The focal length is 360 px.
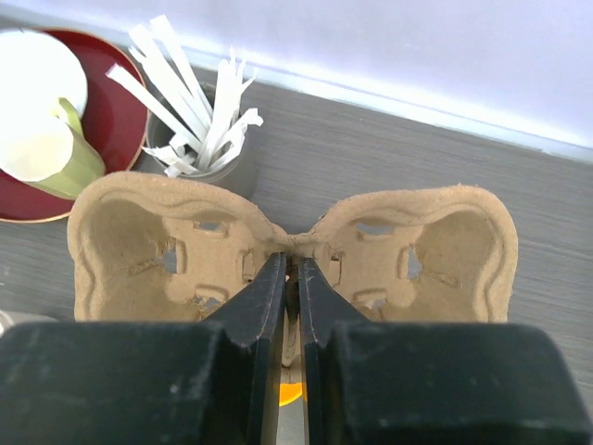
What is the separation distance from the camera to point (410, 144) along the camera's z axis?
0.554m

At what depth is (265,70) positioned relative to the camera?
1.894ft

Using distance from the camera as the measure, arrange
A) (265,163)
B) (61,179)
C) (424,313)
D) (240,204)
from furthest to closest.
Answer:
(265,163) > (61,179) > (424,313) > (240,204)

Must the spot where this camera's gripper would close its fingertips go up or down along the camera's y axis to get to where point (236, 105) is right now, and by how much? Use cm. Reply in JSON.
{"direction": "up", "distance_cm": 13.0}

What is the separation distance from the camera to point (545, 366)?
0.106ft

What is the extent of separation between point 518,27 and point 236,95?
0.332m

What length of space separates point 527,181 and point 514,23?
240 mm

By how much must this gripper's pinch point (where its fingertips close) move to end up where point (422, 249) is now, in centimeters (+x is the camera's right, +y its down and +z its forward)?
(6.6, -0.4, 3.5)

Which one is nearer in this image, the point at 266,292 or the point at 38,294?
the point at 266,292

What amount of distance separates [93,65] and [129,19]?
3.59 inches

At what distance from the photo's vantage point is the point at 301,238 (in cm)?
14.1

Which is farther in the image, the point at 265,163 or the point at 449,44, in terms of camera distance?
the point at 265,163

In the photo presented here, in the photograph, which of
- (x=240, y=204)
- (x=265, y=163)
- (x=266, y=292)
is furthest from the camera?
(x=265, y=163)

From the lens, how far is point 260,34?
0.521 meters

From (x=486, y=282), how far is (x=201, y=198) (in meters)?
0.131

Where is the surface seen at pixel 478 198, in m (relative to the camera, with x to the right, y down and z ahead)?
(0.073, -0.009, 0.146)

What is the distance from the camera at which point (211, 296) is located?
190 mm

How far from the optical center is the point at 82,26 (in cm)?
58.0

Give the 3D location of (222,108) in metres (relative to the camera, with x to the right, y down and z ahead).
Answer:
(-0.072, -0.109, 0.345)

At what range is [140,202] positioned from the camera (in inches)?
5.83

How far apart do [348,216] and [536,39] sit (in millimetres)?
433

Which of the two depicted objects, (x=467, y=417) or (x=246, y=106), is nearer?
(x=467, y=417)

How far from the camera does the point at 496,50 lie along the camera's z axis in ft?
1.462

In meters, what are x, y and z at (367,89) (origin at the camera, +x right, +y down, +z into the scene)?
(0.110, -0.210, 0.572)

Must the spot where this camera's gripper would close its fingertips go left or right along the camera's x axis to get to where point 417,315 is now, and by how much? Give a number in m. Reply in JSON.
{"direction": "right", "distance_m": 0.065}

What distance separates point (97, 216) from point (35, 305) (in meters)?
0.433

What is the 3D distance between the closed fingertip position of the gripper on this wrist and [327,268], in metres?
0.016
